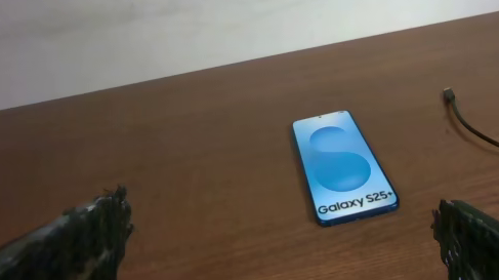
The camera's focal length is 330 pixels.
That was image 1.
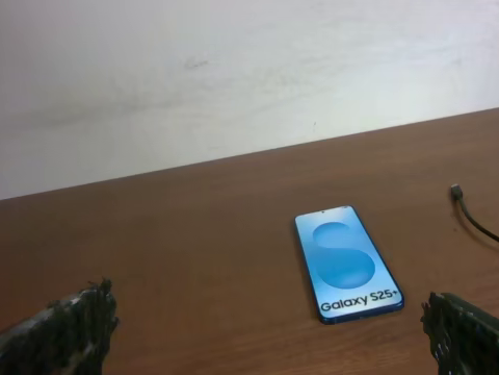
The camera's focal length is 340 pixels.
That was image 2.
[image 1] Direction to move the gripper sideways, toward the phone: right.
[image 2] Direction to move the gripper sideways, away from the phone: left.
